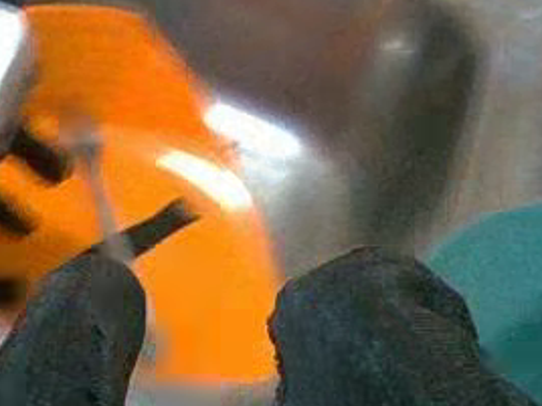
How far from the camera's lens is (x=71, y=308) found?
8.3cm

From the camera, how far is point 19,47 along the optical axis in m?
0.234

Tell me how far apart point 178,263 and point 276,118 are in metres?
0.142

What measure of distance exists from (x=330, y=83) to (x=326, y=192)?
0.221 feet

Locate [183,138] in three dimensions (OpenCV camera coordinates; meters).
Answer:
(-0.051, -0.037, 0.466)

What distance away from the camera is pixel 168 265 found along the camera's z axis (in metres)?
0.422

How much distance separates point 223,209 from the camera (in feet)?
1.486

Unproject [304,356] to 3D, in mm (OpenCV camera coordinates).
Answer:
(3, 17, 90)

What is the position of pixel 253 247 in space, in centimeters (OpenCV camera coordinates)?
(-1.0, 2.4, 44.2)

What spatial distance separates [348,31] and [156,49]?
11.7 centimetres

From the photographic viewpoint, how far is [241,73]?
532 millimetres

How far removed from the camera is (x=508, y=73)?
410 millimetres

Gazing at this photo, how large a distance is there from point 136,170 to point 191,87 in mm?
57

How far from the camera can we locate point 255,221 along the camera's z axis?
45.2 cm

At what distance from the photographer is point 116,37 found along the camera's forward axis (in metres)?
0.457

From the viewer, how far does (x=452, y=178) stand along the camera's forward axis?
334mm
